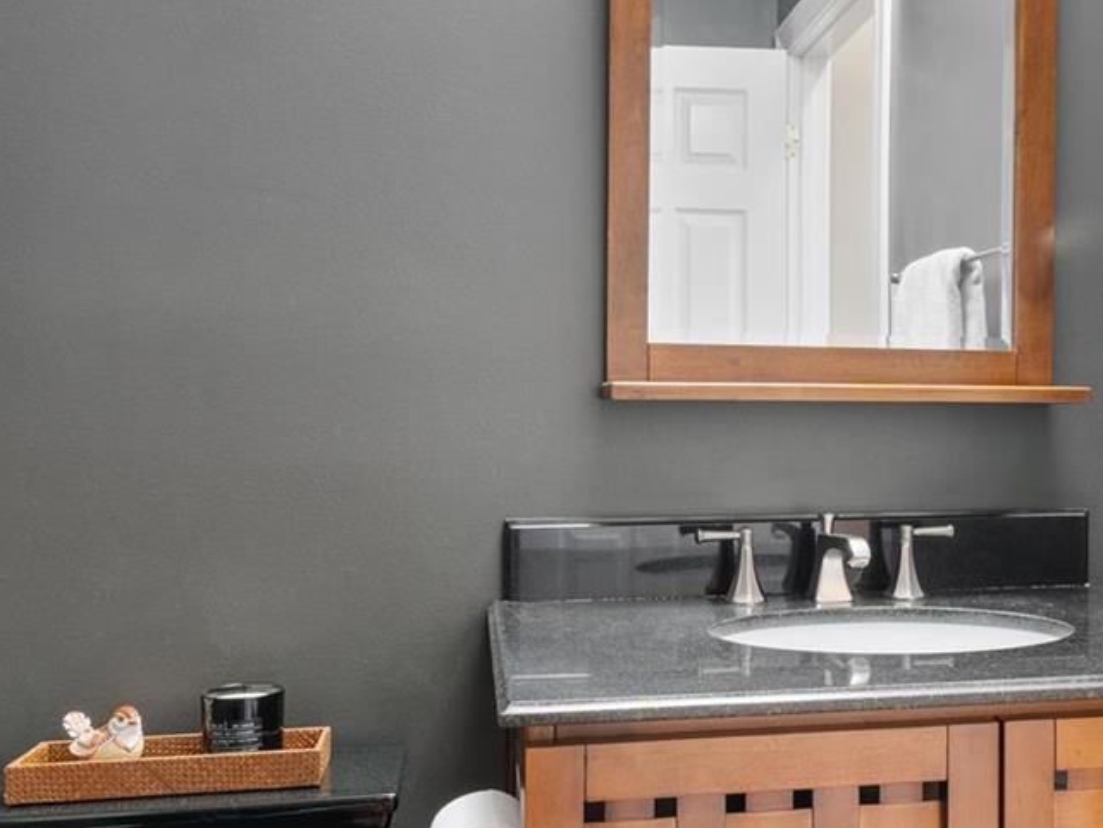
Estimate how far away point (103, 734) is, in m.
1.149
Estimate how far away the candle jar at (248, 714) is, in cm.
120.4
